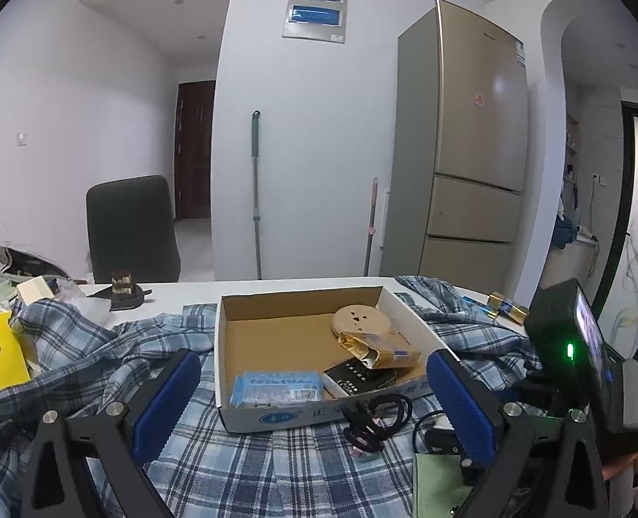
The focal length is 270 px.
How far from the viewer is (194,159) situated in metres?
3.469

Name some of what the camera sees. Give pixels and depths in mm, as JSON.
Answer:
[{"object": "box", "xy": [270, 415], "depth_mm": 189}, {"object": "dark chair", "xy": [130, 230], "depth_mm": 841}, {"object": "blue tissue pack", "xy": [277, 387], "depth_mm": 222}, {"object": "shirt", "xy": [235, 481], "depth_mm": 148}]

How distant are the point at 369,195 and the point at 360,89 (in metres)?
0.589

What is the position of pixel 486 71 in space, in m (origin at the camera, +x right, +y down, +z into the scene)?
(0.704, -0.799, 0.775)

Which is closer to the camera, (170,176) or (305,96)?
(305,96)

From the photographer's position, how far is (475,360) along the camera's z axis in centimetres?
30.2

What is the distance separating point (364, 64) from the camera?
1.170m

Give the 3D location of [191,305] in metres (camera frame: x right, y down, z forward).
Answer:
(-0.195, 0.069, 0.380)

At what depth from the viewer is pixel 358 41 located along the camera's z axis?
43.81 inches

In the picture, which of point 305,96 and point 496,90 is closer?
point 496,90

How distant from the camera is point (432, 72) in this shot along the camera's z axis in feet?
2.794

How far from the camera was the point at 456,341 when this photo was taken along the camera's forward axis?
1.016 ft

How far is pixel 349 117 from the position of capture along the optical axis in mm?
1272

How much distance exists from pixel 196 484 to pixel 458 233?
115.0 centimetres

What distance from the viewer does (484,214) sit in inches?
39.59

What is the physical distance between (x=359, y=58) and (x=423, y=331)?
1439 millimetres

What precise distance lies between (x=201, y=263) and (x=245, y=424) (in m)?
2.587

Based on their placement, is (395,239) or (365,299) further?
(395,239)
